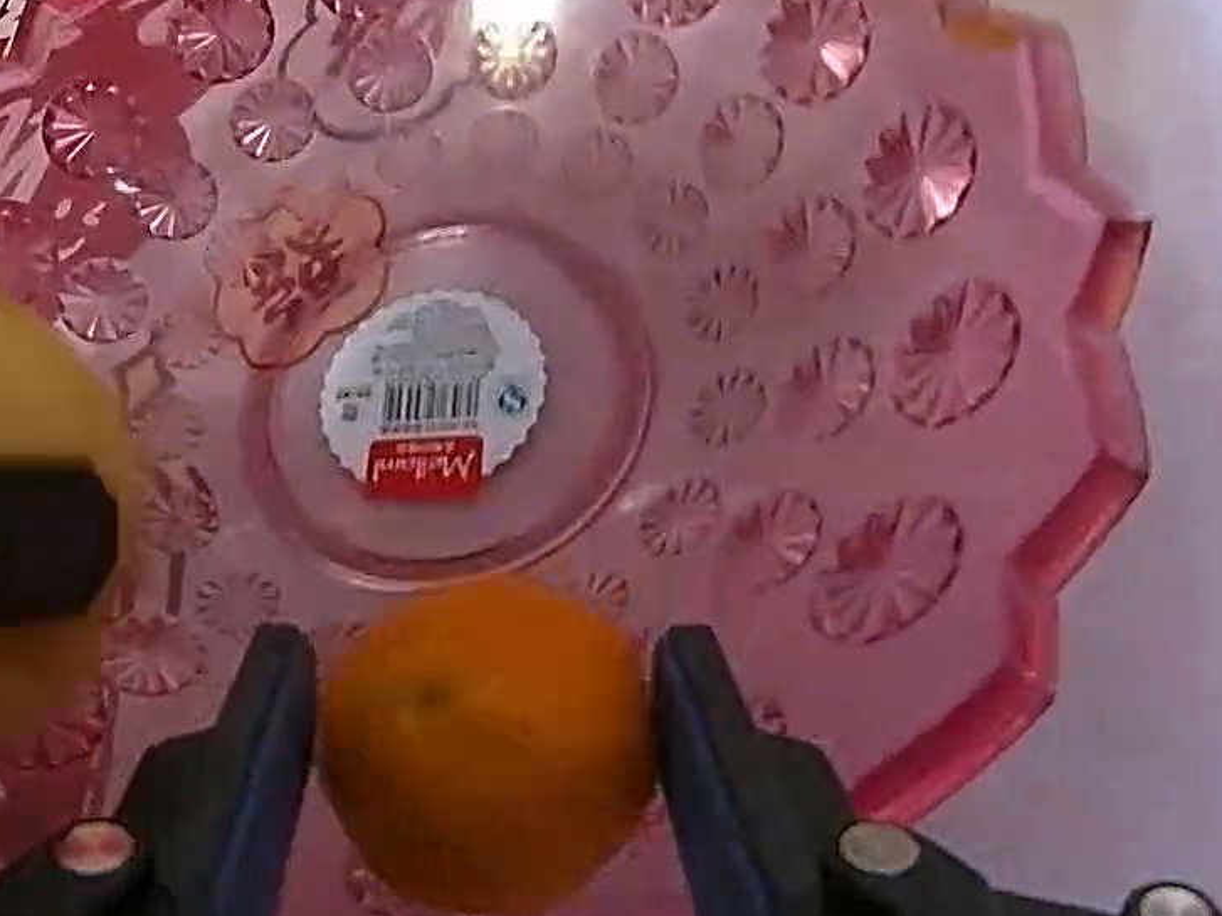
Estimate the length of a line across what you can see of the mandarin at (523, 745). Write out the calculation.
Actual size ≈ 3.5 cm
Opposite edges: (320, 756), (649, 739)
Size in pixels = sqrt((649 - 320)^2 + (756 - 739)^2) = 329 px
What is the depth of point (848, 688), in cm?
13.6
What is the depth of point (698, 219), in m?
0.23
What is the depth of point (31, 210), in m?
0.24
